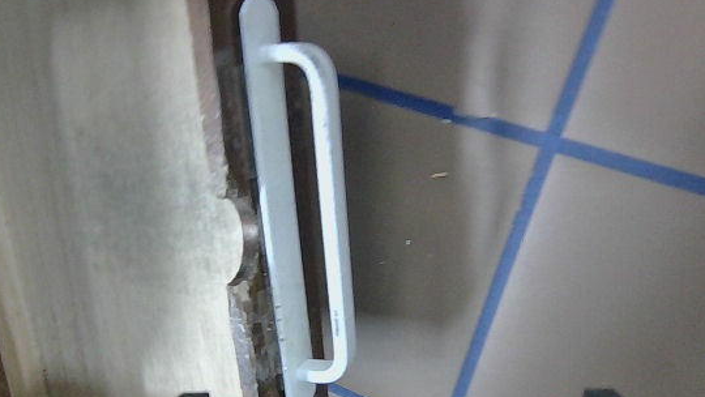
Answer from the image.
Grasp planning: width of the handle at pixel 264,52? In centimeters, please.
roughly 3.9 cm
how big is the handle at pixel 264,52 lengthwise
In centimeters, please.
Around 16.1 cm long.
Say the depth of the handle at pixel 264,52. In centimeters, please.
26.2 cm or so.
